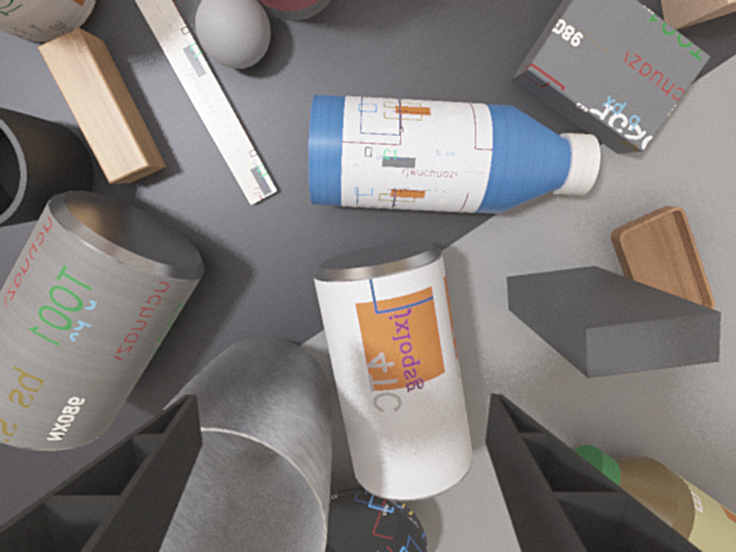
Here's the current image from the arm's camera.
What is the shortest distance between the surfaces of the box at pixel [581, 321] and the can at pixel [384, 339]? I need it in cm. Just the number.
3.9
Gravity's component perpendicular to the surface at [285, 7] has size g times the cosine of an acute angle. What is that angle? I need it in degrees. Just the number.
89
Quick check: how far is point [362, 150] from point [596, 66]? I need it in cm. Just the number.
12.5
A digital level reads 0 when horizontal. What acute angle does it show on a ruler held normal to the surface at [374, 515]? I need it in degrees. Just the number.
90
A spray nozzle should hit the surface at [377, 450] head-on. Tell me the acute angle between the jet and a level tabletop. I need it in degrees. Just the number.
60
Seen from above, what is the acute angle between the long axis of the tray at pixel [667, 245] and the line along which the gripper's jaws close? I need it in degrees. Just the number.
64
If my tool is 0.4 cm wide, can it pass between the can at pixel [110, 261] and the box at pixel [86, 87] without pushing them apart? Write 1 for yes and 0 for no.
1
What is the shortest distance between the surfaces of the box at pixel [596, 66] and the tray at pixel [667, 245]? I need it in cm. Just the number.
4.0
